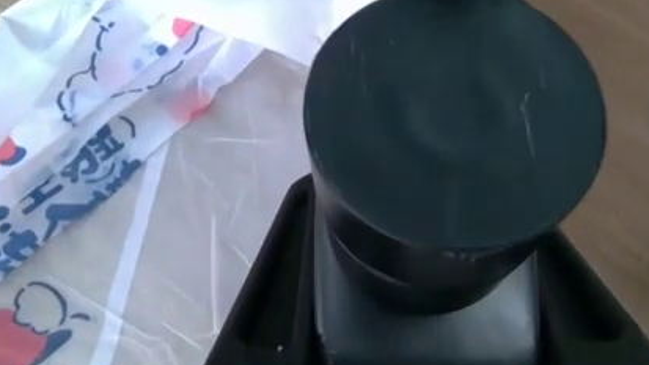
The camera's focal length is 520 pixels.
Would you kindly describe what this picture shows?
A close-up view shows a dark, round-topped object in front of the camera, with a clear and white plastic wrapper with printed designs lying on a surface beside it.
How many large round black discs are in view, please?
Just one.
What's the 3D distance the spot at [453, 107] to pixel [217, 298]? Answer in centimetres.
21.4 cm.
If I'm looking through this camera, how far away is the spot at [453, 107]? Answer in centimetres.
6.0 cm.
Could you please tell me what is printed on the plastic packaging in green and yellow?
The printing on the plastic packaging is actually blue and red, not green and yellow.
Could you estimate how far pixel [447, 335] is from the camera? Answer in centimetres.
7.8 cm.
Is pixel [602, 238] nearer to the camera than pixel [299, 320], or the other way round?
Pixel [299, 320].
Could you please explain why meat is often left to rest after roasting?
Resting lets the juices settle back through the meat, so it stays moister when sliced.
